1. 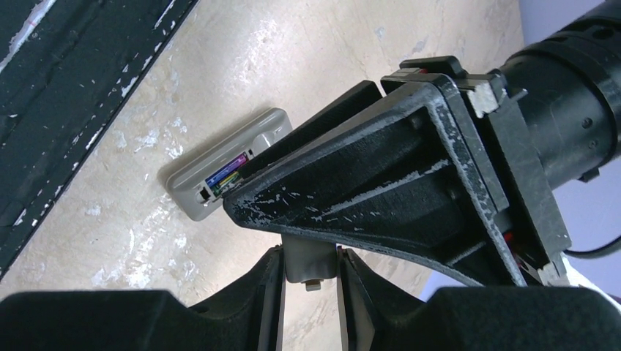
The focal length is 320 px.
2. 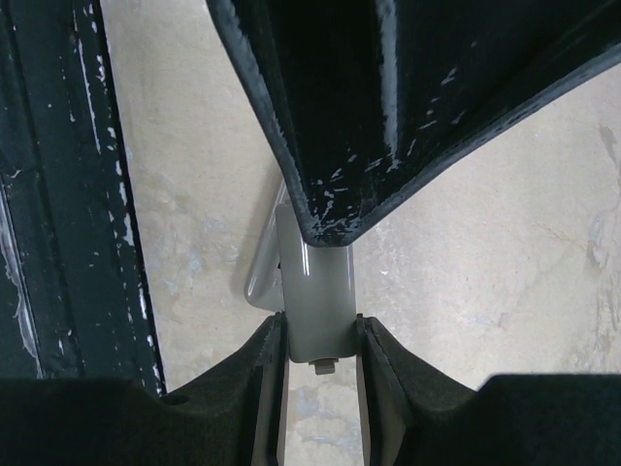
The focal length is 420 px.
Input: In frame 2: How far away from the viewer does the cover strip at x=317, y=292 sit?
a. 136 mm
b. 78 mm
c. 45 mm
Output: a
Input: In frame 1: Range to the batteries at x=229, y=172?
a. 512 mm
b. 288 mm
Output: b
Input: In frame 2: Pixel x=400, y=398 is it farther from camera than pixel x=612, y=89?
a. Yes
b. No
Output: b
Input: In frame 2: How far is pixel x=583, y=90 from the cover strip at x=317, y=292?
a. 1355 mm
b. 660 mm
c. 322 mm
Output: c
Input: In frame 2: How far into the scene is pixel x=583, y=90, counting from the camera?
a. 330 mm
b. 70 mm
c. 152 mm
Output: a
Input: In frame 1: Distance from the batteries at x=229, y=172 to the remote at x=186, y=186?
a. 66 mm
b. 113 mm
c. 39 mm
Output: c
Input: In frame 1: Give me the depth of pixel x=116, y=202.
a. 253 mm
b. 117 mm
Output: a
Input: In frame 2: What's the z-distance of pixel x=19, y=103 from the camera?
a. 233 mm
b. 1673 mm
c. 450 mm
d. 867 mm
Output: a
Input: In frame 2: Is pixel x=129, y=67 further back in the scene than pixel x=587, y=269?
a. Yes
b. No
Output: b
